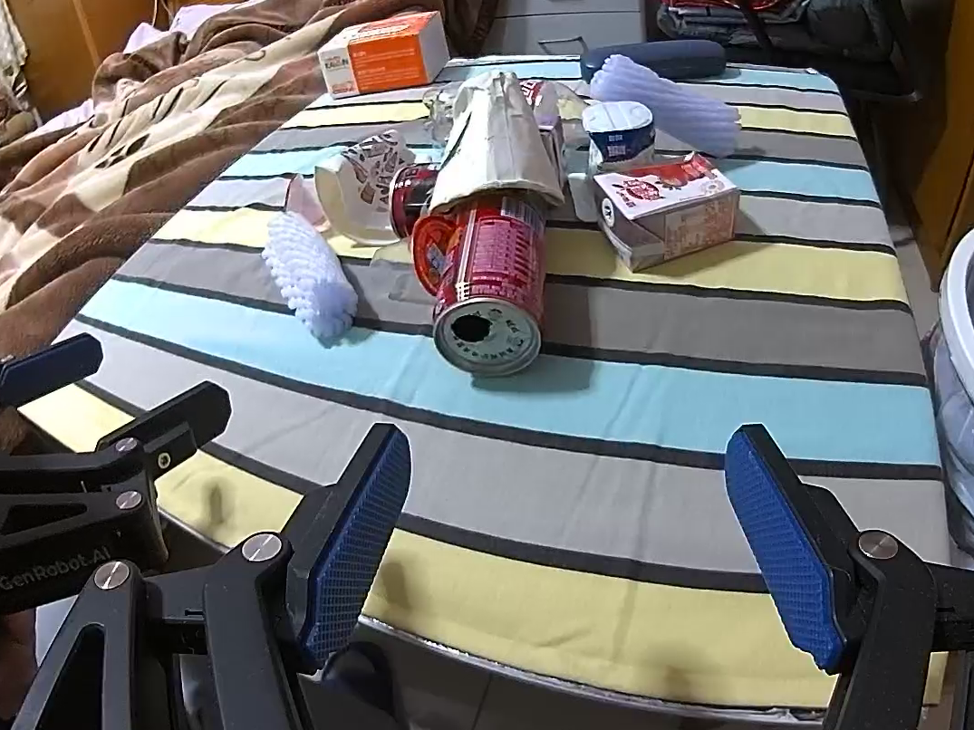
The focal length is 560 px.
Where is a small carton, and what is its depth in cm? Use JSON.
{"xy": [666, 211], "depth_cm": 28.6}
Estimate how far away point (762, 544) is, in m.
0.095
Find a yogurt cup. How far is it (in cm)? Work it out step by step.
Pixel: (618, 134)
Edge pixels: (589, 137), (654, 133)
Apparent size = √((654 − 589)² + (137 − 133)²) = 65 px
Real size ≈ 3.9 cm
Depth = focal length × real size ÷ apparent size = 560 × 3.9 ÷ 65 = 33.6 cm
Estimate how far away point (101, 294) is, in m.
0.349
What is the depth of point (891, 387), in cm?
22.6
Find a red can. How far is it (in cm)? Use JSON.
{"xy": [488, 274], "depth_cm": 23.7}
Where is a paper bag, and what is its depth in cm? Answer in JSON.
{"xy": [497, 139], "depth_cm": 27.9}
